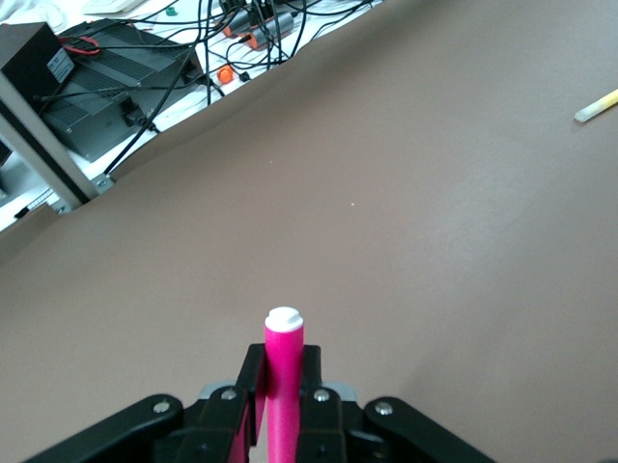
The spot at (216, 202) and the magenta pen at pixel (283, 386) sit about 359 mm from each other.
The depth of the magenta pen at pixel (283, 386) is 145 mm.
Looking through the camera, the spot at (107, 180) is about 511 mm away.
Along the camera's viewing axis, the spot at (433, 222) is 416 mm out.
